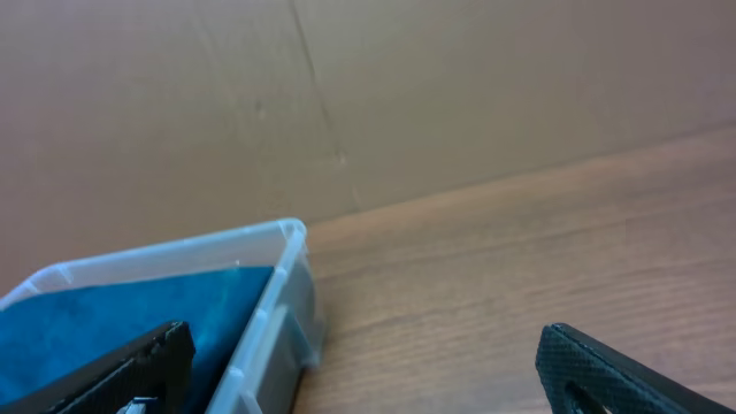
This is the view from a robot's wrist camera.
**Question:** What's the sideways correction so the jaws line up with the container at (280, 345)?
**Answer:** Roughly 7.7 centimeters left for the container at (280, 345).

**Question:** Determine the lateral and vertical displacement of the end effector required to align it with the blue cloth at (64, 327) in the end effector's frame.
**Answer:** To center the blue cloth at (64, 327) on the tool axis, the gripper moves 30.5 centimeters left and 19.6 centimeters down.

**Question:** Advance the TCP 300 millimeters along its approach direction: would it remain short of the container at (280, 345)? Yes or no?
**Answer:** no

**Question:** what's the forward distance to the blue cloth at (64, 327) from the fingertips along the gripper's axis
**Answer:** 21.5 centimeters in the pointing direction.

